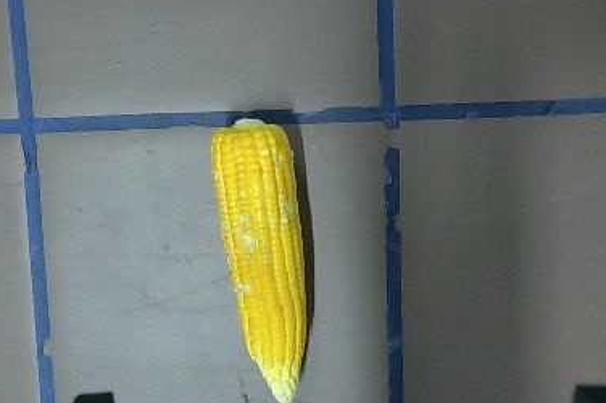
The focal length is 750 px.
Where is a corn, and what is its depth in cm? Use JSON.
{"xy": [252, 157], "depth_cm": 44.8}
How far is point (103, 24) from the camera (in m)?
0.488
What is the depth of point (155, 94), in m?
0.493
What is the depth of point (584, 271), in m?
0.495
